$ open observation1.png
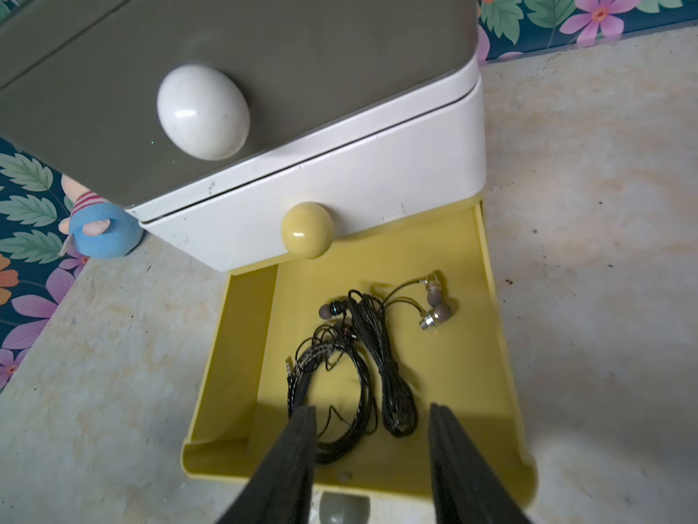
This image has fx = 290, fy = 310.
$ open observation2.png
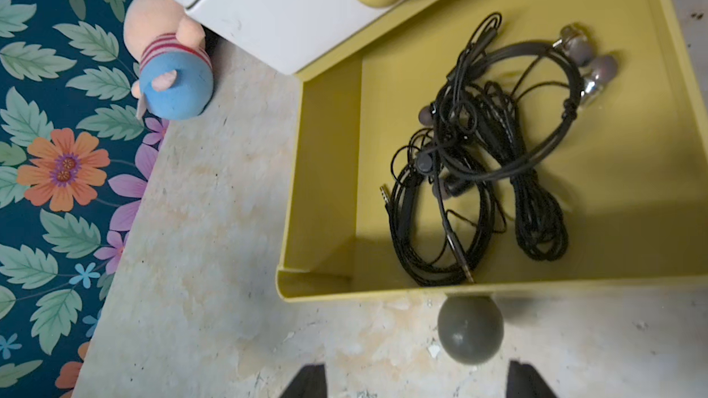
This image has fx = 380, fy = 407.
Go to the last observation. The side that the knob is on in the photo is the right.
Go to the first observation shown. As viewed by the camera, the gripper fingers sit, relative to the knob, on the right.
